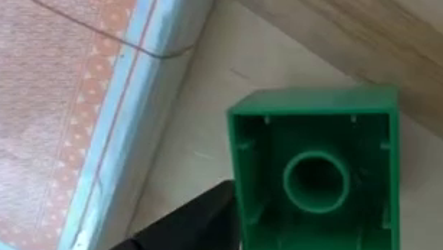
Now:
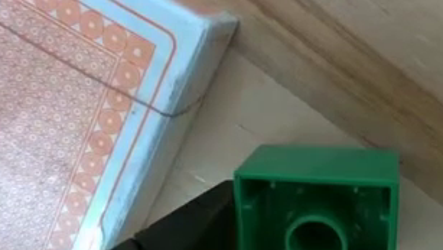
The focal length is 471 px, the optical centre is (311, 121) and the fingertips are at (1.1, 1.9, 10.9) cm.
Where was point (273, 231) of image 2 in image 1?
[272, 174]
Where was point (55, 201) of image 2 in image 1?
[50, 156]
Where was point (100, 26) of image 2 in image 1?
out of view
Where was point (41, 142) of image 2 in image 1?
[32, 95]
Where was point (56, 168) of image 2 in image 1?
[49, 121]
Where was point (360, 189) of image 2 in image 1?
[358, 118]
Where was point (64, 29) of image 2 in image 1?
out of view
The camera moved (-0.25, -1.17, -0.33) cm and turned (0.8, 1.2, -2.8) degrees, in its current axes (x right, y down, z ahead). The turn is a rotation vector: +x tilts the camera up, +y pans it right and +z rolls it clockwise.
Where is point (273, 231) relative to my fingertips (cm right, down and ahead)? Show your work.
Match in image 1: (272, 174)
Lens distortion: small
Without the rotation = (272, 174) rotated by (-0.8, -1.2, 2.8) degrees = (259, 179)
Disparity in y = 179 - 231 = -52 px
Pixels from centre = 179 - 121 = 58 px
Depth = (focal length * move down - pixels from centre * move ahead) / disparity = (471 * (-1.17) - 58 * (-0.33)) / (-52) = (-551.07 - (-19.14)) / (-52) = -531.93 / (-52) = 10.2 cm
Right of the camera = (x - centre x) * depth / focal length = (273 - 311) * 10.2 / 471 = -0.8 cm
Down from the camera = (y - centre y) * depth / focal length = (231 - 121) * 10.2 / 471 = 2.4 cm
From the fingertips = (right, down, depth) - fingertips = (-0.8, 2.4, 10.2) - (1.1, 1.9, 10.9) = (-1.9, 0.5, -0.7) cm
Between the fingers? yes
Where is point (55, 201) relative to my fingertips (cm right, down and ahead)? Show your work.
Match in image 1: (50, 156)
Lens distortion: small
Without the rotation = (50, 156) rotated by (-0.8, -1.2, 2.8) degrees = (35, 150)
Disparity in y = 150 - 201 = -51 px
Pixels from centre = 150 - 121 = 29 px
Depth = (focal length * move down - pixels from centre * move ahead) / disparity = (471 * (-1.17) - 29 * (-0.33)) / (-51) = (-551.07 - (-9.57)) / (-51) = -541.5 / (-51) = 10.6 cm
Right of the camera = (x - centre x) * depth / focal length = (55 - 311) * 10.6 / 471 = -5.8 cm
Down from the camera = (y - centre y) * depth / focal length = (201 - 121) * 10.6 / 471 = 1.8 cm
From the fingertips = (right, down, depth) - fingertips = (-5.8, 1.8, 10.6) - (1.1, 1.9, 10.9) = (-6.9, -0.1, -0.3) cm
Between the fingers? no
